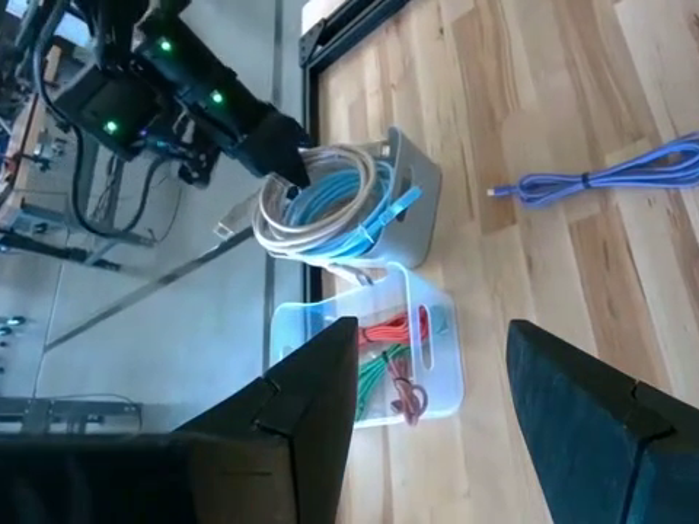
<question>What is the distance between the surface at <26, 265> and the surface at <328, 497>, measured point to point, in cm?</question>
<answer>584 cm</answer>
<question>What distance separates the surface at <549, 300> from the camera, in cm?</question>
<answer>39 cm</answer>
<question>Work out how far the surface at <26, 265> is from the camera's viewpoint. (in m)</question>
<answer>4.97 m</answer>
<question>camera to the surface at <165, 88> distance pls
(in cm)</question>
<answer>42 cm</answer>
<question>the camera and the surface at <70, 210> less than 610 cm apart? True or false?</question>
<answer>true</answer>
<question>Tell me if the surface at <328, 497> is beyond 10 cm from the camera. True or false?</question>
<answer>false</answer>
